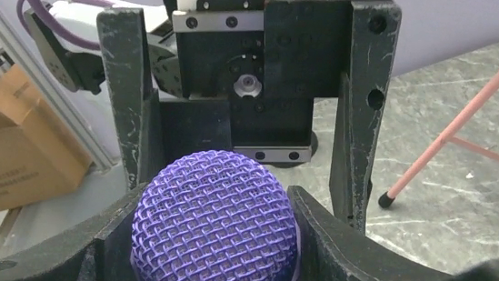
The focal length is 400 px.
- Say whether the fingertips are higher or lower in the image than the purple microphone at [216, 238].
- higher
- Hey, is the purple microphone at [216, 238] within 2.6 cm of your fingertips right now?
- no
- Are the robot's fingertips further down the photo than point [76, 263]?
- no
